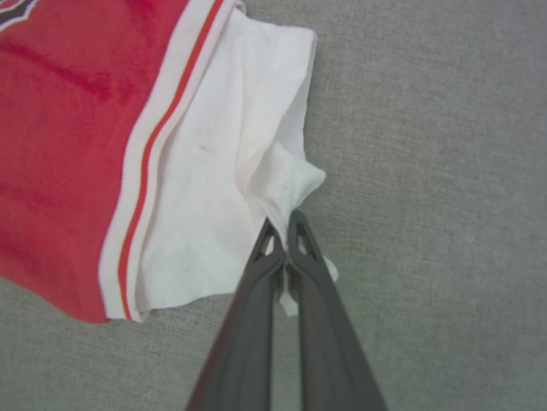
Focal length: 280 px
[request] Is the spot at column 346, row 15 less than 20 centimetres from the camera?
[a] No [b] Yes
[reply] [b]
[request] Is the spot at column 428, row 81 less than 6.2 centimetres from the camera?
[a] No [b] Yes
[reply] [a]
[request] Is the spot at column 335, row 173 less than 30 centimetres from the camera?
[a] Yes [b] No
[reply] [a]
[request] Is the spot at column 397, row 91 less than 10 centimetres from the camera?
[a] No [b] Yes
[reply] [a]
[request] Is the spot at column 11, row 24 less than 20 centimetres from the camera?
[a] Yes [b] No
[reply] [a]
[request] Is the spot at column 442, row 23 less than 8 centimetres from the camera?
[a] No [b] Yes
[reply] [a]
